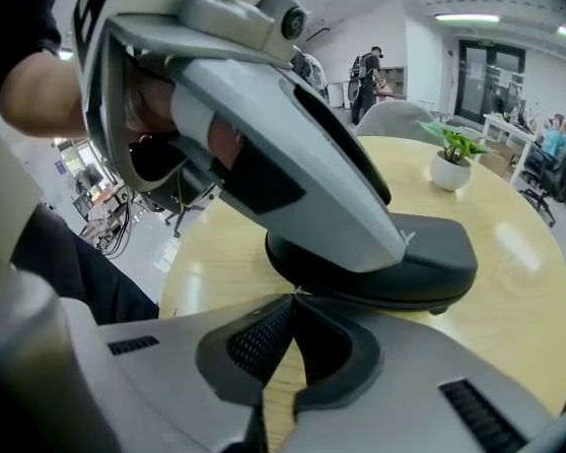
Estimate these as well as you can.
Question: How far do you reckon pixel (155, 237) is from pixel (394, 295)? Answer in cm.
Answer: 232.6 cm

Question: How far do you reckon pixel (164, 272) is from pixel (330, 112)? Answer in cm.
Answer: 174.9 cm

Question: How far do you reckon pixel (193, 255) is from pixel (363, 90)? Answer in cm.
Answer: 383.7 cm

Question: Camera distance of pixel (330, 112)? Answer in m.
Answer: 0.094 m

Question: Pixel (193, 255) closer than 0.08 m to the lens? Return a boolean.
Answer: false

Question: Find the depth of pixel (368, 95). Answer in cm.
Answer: 224.3 cm

